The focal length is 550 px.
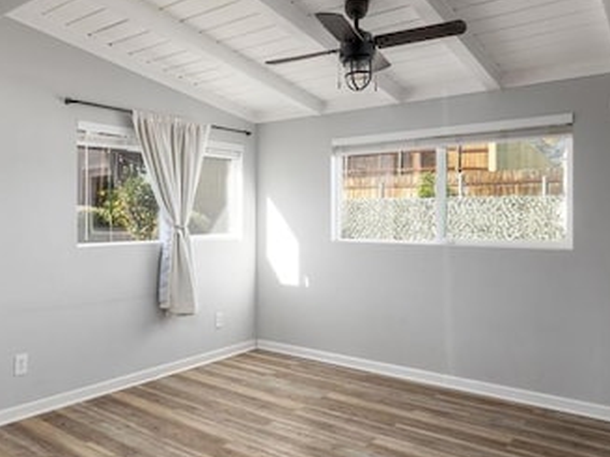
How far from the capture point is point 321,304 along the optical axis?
5107 mm

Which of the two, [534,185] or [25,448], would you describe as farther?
[534,185]

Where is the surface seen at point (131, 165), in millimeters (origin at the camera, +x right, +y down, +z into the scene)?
(-1386, -502, 4244)

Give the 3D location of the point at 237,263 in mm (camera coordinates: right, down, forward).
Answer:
(-663, 339, 5255)

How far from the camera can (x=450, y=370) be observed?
4471mm

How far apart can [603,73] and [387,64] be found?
1582 millimetres

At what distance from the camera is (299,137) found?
519 centimetres

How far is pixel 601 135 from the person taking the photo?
3.92 meters

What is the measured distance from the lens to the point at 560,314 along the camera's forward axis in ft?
13.4

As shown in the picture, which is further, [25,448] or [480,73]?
[480,73]

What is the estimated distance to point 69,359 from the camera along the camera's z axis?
3753 mm

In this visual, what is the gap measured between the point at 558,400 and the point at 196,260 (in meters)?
2.90

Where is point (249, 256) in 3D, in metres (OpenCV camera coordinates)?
(-0.57, 0.27, 5.40)

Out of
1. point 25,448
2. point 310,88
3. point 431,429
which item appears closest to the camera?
point 25,448

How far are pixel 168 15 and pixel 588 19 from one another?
247cm

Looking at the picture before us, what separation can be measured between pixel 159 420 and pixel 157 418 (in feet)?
0.12

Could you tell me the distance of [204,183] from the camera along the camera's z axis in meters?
5.00

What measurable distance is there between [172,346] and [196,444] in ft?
4.90

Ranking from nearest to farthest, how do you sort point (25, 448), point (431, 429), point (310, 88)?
point (25, 448), point (431, 429), point (310, 88)

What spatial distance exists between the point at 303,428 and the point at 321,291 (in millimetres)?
1708

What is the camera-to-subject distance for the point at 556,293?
13.4 feet

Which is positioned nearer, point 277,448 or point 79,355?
point 277,448

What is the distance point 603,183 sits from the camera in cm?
393
